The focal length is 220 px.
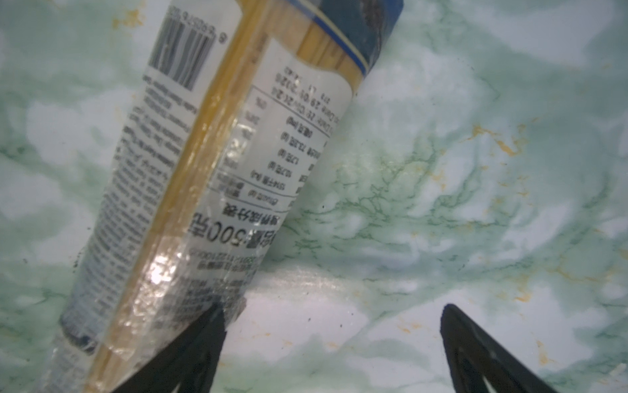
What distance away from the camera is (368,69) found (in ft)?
0.277

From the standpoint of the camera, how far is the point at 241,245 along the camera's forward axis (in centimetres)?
8.5

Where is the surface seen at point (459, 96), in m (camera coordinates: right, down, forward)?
(0.069, -0.045, 0.100)

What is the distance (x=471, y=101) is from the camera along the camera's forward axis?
100 millimetres

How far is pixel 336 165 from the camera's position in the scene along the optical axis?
108 mm

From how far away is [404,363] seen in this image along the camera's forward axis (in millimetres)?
129

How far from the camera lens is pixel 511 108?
100mm

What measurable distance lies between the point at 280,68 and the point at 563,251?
16.7 centimetres

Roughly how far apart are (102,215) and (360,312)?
121 mm

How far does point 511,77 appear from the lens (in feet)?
0.320

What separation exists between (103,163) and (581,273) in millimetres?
254

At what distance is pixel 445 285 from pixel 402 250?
0.031m

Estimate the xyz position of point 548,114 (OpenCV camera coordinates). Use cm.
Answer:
(11.5, -3.8, 10.0)

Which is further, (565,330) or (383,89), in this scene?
(565,330)

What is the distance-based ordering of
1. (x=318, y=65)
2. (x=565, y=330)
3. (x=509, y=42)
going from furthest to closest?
(x=565, y=330), (x=509, y=42), (x=318, y=65)

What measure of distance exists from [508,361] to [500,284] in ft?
0.244

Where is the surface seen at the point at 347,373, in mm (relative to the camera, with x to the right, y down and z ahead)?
(20, 95, 131)

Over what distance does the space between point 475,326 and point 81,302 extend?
0.476 ft

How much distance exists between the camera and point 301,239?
0.383ft

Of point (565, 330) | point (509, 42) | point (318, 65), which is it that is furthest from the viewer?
point (565, 330)

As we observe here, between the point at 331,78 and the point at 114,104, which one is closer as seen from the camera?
the point at 331,78

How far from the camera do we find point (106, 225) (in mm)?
88

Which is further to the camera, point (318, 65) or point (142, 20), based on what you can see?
point (142, 20)
